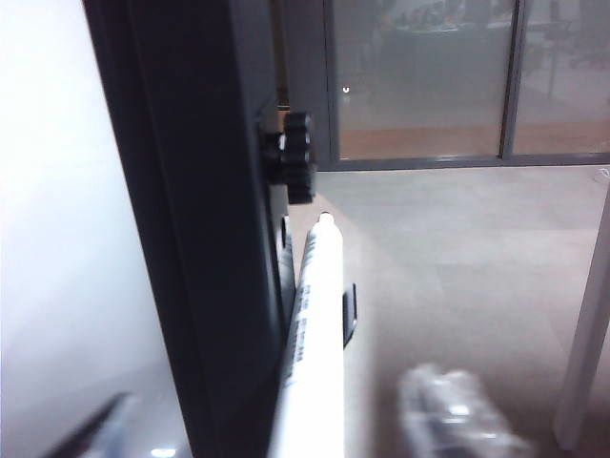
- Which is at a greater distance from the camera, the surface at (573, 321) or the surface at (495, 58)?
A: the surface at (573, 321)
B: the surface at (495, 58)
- B
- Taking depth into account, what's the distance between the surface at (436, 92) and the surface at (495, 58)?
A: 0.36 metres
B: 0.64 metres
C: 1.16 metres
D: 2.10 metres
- A
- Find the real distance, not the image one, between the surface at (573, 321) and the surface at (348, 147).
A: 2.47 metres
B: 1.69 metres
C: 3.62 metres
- B
